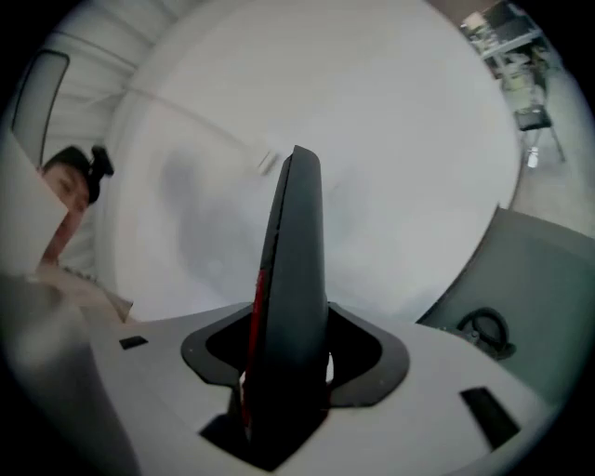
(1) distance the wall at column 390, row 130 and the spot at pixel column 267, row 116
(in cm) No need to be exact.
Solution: 46 centimeters
